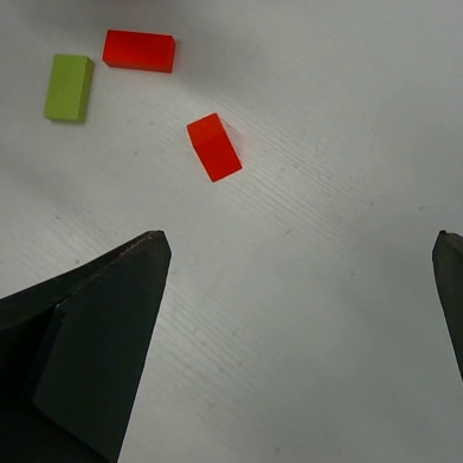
Measuring x from the photo's centre, increasing to the right, is the lime green block at 69,90's horizontal error positive or negative? Answer in JSON.

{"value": "negative"}

If a spotlight crossed the photo starting at the right edge, would it light the lime green block at 69,90 after or before lighting the centre? Answer in JSON.

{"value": "after"}

